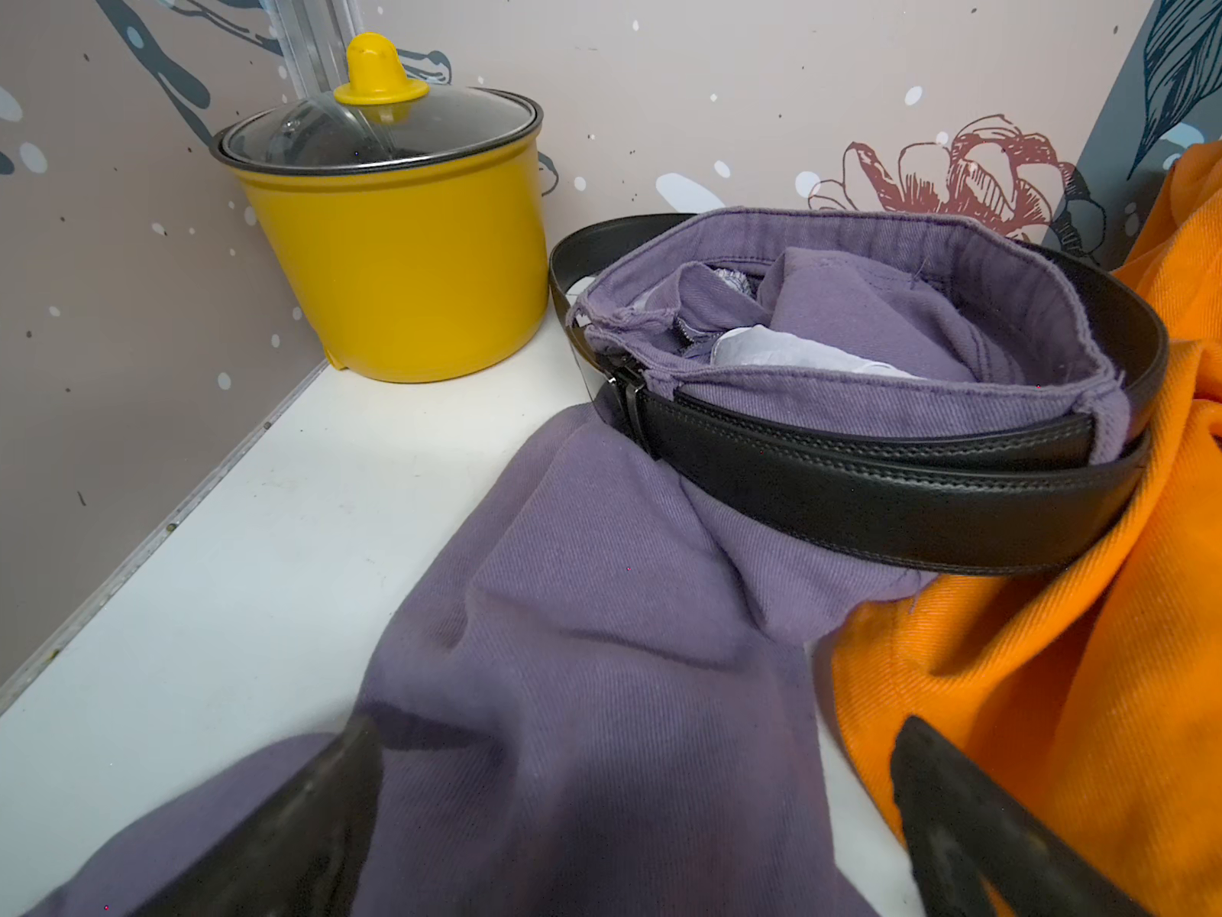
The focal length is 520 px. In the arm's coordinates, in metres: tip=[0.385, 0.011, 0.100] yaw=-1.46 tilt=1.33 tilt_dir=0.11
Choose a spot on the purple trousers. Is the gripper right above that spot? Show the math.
Purple trousers: at (618, 596)
Spot straight below the gripper: (631, 839)
Offset right in the image ~ -0.005 m
Offset up in the image ~ 0.066 m
Image right, in the arm's axes = (cos(yaw), sin(yaw)) = (cos(-1.46), sin(-1.46)) = (0.111, -0.994)
Image up, in the arm's axes = (-sin(yaw), cos(yaw)) = (0.994, 0.111)
Move = offset right * image right + offset up * image up = -0.005 * (0.111, -0.994) + 0.066 * (0.994, 0.111) = (0.065, 0.012) m
New position = tip + move = (0.385, 0.011) + (0.065, 0.012) = (0.450, 0.023) m
Distance to move = sqrt(0.065**2 + 0.012**2) = 0.066 m
Lined up (within 0.02 m)? 0.066 >= 0.02, so no
